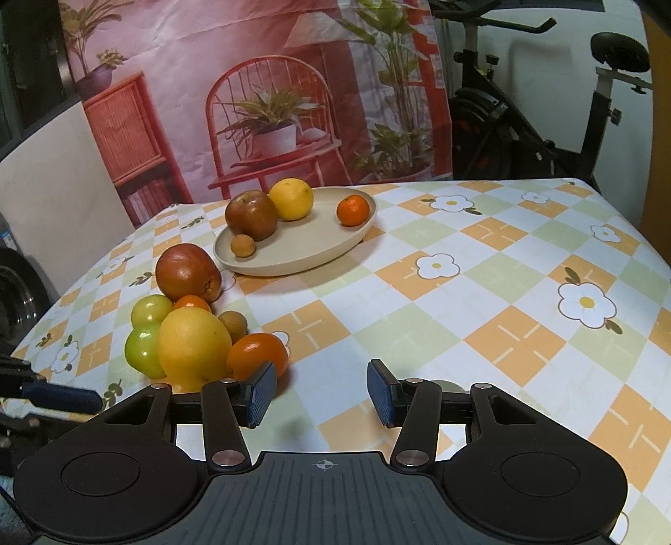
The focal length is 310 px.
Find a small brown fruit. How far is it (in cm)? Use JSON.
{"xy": [242, 245], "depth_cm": 34.5}
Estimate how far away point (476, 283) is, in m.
0.24
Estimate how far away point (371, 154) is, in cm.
104.7
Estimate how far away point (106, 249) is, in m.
1.09
